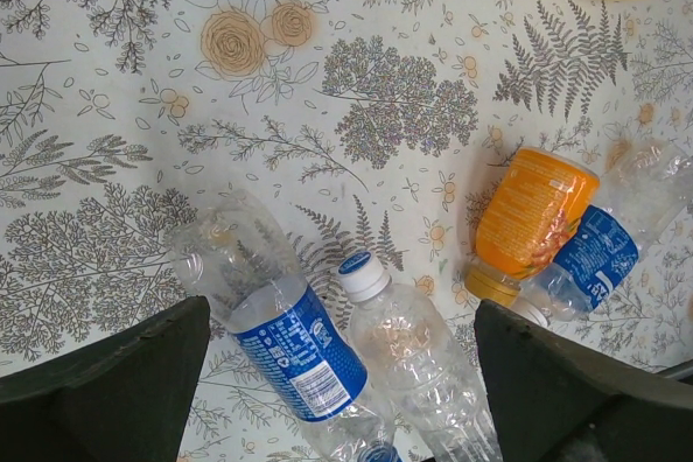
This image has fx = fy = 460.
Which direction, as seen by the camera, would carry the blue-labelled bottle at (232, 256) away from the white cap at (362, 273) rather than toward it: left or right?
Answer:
left
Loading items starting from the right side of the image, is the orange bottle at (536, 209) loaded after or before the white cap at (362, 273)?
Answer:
before
